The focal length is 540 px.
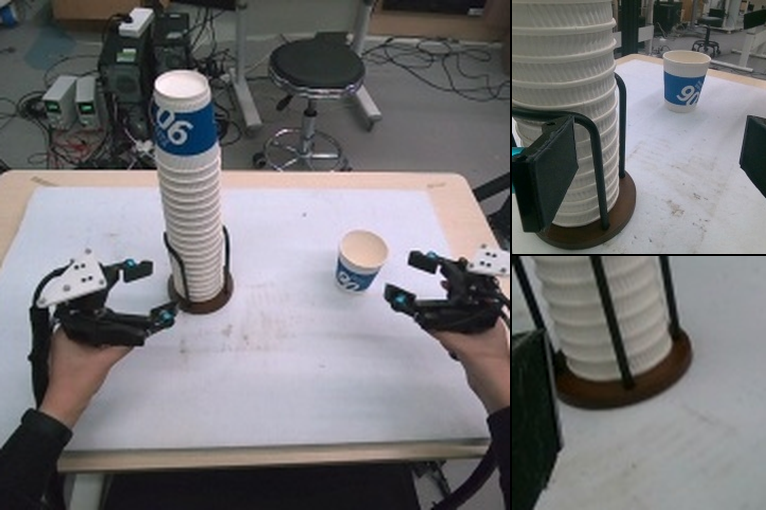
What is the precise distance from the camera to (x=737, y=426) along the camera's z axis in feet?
1.08

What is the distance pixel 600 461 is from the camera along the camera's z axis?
328mm

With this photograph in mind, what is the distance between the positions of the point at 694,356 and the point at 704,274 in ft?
0.51

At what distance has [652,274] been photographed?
365 mm

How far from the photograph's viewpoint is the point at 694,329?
0.44 m

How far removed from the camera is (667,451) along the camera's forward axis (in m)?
0.32

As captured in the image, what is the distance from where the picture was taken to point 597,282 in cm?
32.4

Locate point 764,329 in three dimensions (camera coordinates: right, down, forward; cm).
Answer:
(10.0, -4.2, 41.8)

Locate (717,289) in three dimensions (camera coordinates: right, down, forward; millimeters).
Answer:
(73, -86, 495)

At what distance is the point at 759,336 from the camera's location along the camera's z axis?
41.0 cm

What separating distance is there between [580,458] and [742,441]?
9.8cm

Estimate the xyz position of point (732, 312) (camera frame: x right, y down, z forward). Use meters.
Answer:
(0.080, -0.060, 0.452)

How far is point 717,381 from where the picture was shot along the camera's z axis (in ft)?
1.22

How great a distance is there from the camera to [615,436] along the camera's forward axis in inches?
13.58

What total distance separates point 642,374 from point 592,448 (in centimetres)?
6.6
